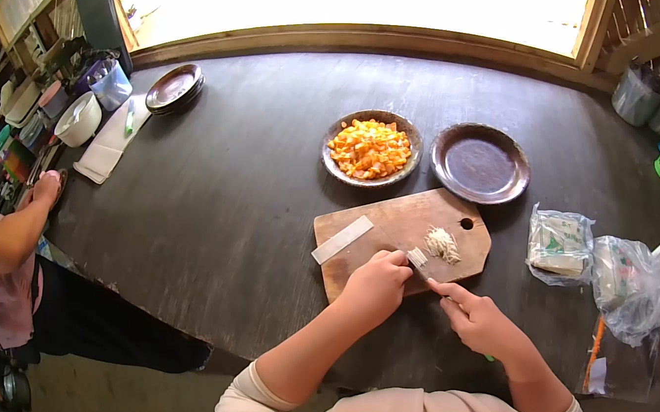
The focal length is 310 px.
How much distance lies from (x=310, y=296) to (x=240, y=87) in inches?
23.82

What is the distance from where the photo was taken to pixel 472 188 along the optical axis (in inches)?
18.90

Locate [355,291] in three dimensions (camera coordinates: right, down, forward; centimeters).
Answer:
(2.9, 10.1, 34.8)

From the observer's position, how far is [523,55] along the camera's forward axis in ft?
2.089

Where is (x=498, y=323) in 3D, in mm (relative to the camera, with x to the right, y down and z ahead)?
(201, 147, 311)

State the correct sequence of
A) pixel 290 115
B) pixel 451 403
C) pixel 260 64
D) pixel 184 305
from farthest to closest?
pixel 260 64 > pixel 290 115 > pixel 184 305 > pixel 451 403

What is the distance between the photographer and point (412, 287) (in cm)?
42.1

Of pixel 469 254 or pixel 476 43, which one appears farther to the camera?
pixel 476 43

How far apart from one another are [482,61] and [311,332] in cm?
76.0

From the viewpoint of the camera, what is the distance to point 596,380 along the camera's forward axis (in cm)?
27.7

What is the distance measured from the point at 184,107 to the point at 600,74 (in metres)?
1.219

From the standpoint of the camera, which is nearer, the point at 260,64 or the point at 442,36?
the point at 442,36

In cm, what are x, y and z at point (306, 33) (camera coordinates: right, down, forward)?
(-8.6, -51.7, 81.7)

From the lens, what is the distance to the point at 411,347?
1.278 ft

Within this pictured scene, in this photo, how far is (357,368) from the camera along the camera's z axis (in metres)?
0.387

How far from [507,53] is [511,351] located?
29.16 inches

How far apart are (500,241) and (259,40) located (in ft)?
2.937

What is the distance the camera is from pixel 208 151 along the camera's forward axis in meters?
0.655

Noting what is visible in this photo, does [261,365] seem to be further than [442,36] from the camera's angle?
No

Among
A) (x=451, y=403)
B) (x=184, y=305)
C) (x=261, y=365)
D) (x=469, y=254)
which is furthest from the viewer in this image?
(x=184, y=305)

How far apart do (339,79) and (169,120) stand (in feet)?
1.566

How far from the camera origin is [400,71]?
0.696m

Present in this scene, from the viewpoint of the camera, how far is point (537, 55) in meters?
0.630
